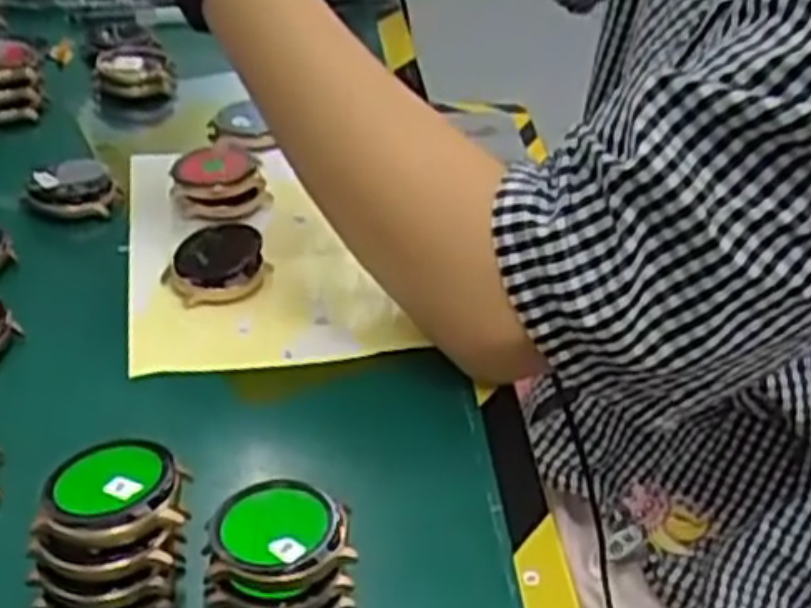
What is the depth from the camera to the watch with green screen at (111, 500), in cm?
34.6
